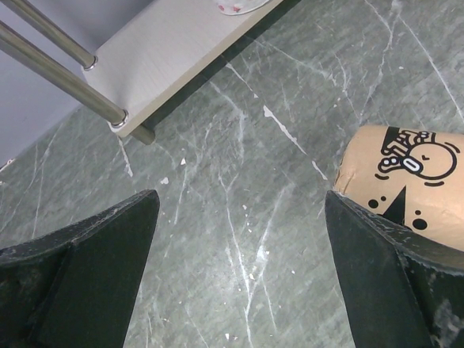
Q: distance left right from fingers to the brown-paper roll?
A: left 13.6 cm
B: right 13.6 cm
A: B
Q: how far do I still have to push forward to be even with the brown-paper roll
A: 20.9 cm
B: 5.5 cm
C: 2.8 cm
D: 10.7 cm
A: B
